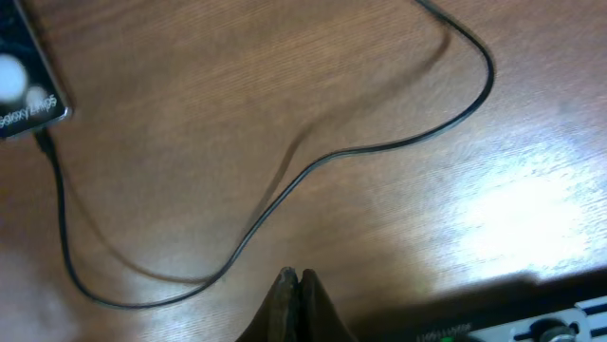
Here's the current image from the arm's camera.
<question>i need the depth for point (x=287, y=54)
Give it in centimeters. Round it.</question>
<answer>23 centimeters</answer>
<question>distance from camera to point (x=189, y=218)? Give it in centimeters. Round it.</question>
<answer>27 centimeters</answer>
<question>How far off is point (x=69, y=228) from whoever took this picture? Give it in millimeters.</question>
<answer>278 millimeters</answer>
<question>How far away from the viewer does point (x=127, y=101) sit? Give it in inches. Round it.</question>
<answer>10 inches</answer>
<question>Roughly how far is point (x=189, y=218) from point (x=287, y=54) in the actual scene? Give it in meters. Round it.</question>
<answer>0.16 meters</answer>
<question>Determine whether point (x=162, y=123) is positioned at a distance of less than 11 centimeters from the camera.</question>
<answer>no</answer>
